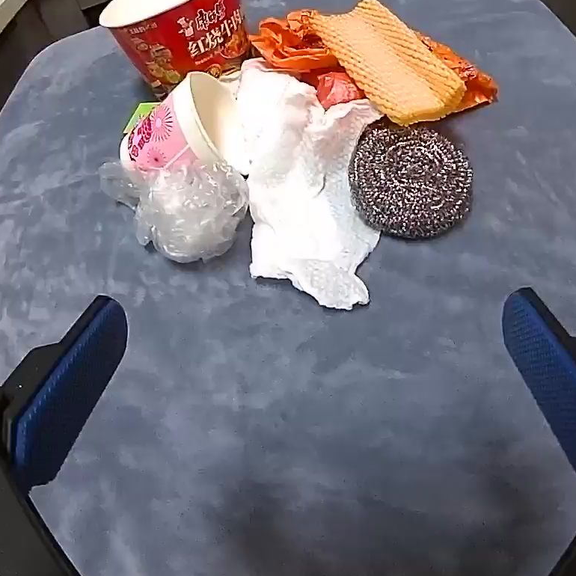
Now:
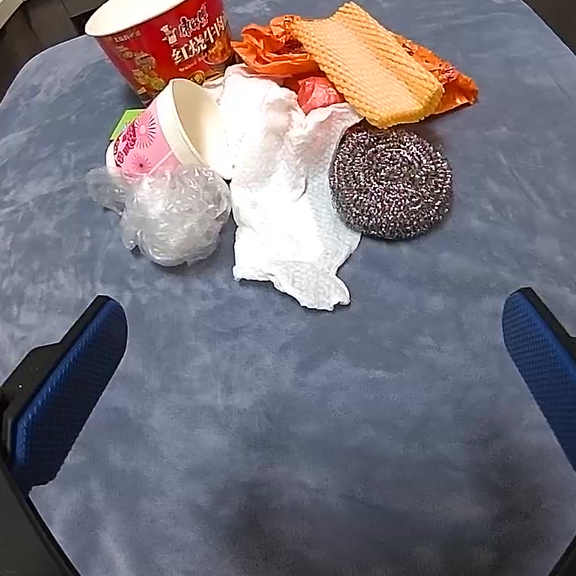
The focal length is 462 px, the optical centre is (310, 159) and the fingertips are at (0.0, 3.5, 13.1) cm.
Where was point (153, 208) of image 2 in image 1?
[169, 203]
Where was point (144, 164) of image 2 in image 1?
[160, 159]
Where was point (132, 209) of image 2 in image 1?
[146, 204]
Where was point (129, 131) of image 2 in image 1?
[144, 124]
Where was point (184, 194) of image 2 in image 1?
[201, 189]
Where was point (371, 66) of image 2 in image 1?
[391, 62]
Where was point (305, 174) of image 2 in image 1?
[324, 171]
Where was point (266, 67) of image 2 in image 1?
[285, 62]
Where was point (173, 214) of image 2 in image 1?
[190, 210]
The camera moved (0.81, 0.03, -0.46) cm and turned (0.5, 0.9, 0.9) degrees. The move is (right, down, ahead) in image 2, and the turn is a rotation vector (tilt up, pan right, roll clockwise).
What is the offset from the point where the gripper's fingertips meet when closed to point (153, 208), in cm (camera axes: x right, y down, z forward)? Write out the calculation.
Same point in image 1: (169, 203)
Lens distortion: small
Without the rotation = (169, 203) rotated by (-0.5, -0.9, -0.9) degrees = (162, 210)
Shift in x = 162 - 153 = 9 px, too small to triangulate
Depth ≈ 27.8 cm
Right of the camera ≈ -9.9 cm
Down from the camera ≈ 3.1 cm
From the fingertips = (right, down, depth) - fingertips = (-9.9, 3.1, 27.8) - (0.0, 3.5, 13.1) = (-9.9, -0.4, 14.7) cm
Would closing now pinch that exact spot? no
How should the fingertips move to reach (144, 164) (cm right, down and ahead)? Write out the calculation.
Same point in image 1: (160, 159)
Lens distortion: small
Without the rotation = (160, 159) rotated by (-0.5, -0.9, -0.9) degrees = (152, 165)
Shift in x = 152 - 144 = 8 px, too small to triangulate
Depth ≈ 31.6 cm
Right of the camera ≈ -11.9 cm
Down from the camera ≈ 0.4 cm
From the fingertips = (right, down, depth) - fingertips = (-11.9, 0.4, 31.6) - (0.0, 3.5, 13.1) = (-11.9, -3.1, 18.5) cm
Would closing now pinch that exact spot? no
